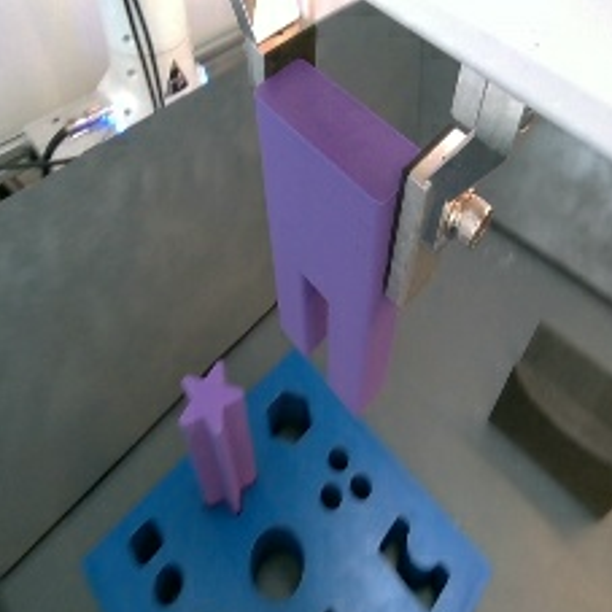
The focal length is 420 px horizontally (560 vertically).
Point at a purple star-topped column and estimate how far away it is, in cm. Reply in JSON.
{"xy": [217, 438], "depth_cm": 27.4}
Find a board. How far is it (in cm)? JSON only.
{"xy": [155, 559], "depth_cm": 32.7}
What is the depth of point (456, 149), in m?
0.10
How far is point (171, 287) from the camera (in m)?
0.45
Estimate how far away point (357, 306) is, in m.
0.15
